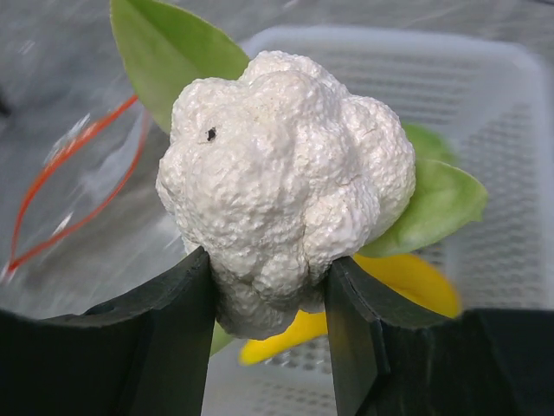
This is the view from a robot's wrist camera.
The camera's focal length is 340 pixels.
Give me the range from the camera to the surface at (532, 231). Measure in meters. 0.260 meters
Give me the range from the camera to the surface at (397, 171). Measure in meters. 0.126 meters
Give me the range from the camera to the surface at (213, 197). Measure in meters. 0.103 meters
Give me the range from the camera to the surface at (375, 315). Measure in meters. 0.071 meters
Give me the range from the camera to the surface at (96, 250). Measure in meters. 0.373 meters
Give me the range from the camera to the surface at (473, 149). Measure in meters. 0.349 meters
